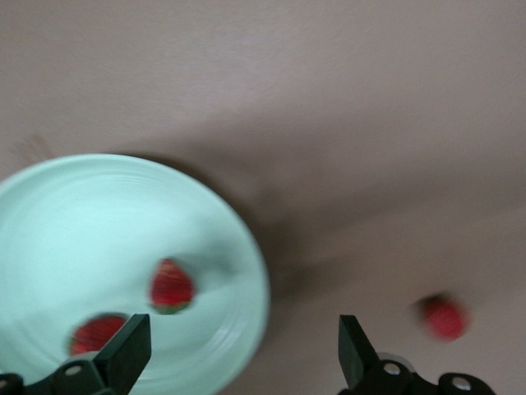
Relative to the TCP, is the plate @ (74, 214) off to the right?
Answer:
No.
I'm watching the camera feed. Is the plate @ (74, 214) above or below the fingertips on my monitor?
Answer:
Above.
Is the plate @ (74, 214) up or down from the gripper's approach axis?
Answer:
Up.
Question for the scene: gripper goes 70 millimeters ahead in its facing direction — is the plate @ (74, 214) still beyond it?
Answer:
No.
